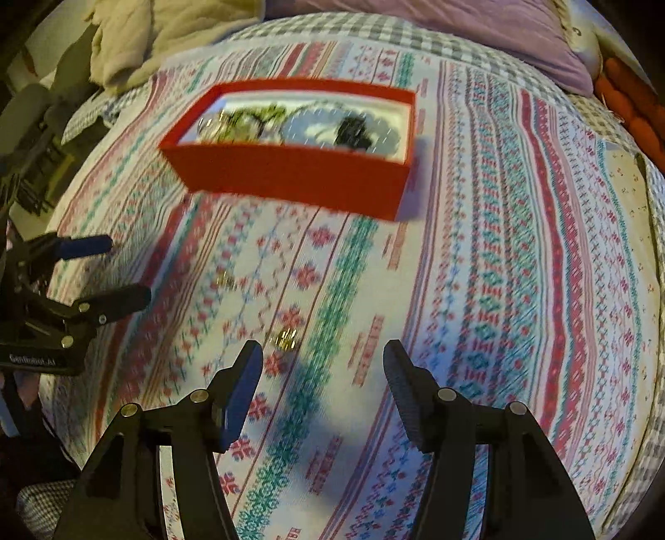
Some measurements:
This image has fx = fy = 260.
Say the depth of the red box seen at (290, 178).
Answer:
~16.5 cm.
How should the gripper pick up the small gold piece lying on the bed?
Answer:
Close the fingertips slowly and gently around it, taking care not to pinch the fabric underneath.
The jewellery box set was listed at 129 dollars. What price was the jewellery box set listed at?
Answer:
129 dollars
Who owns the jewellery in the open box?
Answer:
The photo can't tell us who owns it.
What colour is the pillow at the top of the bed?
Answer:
Pale purple
